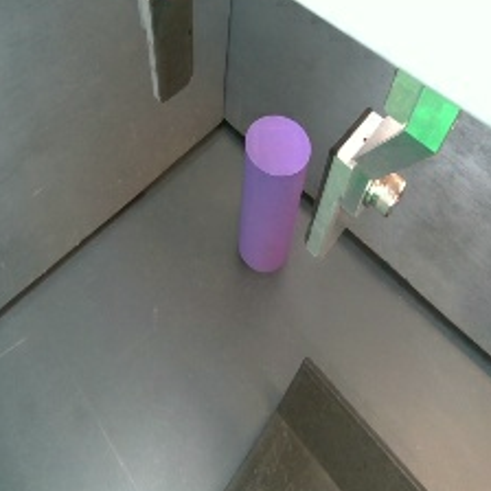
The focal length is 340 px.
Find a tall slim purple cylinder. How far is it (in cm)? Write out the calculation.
Pixel: (277, 147)
Edges: (244, 192), (299, 196)
Size in the image = sqrt((299 - 244)^2 + (196 - 192)^2) = 55 px
Physical size: about 4.2 cm
Distance = focal length * physical size / size in the image = 340 * 4.2 / 55 = 26.0 cm
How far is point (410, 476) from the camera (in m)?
0.214
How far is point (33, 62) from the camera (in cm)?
30.2
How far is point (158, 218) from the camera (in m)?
0.353
